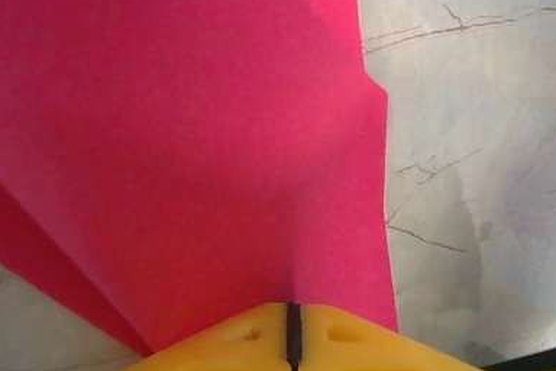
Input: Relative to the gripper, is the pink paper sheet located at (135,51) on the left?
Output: yes
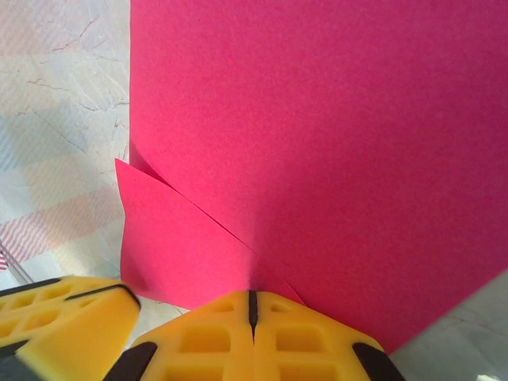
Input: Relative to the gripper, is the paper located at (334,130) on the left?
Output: no
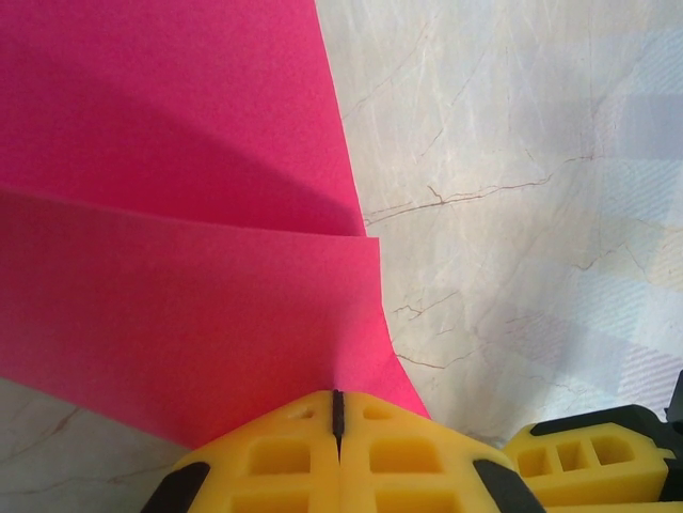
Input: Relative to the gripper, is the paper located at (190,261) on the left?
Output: yes
